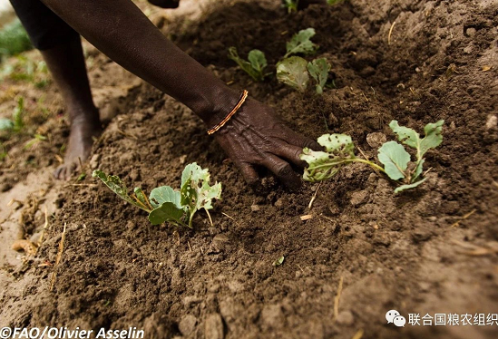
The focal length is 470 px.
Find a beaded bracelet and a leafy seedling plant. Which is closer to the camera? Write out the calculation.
Beaded bracelet: at (229, 114), depth ~ 55.1 cm
Leafy seedling plant: at (385, 156), depth ~ 47.6 cm
Comparison: 47.6 < 55.1
Answer: leafy seedling plant
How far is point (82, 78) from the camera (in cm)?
70.4
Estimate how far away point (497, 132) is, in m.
0.470
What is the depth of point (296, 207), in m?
0.520
